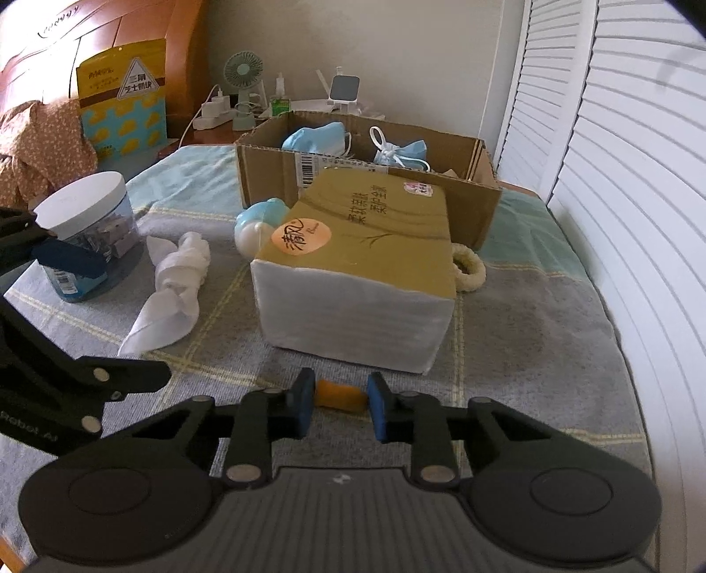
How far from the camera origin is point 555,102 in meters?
0.42

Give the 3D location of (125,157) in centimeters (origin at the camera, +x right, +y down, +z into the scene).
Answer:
(-56.3, -37.7, 65.5)

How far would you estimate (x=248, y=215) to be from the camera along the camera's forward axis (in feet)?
0.69

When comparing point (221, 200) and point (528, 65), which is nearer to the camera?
point (221, 200)

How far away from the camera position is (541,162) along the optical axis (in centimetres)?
49.4

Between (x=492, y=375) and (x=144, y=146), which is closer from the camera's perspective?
(x=492, y=375)

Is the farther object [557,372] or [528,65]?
[528,65]

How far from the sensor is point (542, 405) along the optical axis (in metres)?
0.16

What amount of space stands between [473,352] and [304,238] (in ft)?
0.40

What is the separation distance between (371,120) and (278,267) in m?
0.27

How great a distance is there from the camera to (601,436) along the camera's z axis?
14.0cm

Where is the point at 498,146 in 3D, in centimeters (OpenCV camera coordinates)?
(44.0, -43.6, 77.4)

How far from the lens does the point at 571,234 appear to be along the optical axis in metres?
0.32

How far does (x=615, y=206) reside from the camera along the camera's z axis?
0.23 meters

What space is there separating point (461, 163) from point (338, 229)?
24.8 centimetres

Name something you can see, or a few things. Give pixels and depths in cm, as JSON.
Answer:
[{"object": "white cloth", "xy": [172, 286], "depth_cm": 18.2}, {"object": "gold tissue pack", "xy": [358, 269], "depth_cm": 14.5}, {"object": "cardboard box", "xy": [481, 207], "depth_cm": 23.7}, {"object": "blanket", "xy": [521, 353], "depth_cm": 18.4}, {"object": "jar", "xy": [84, 238], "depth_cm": 17.8}]

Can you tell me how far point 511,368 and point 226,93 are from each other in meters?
0.94

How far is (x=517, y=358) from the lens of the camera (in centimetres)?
18.2
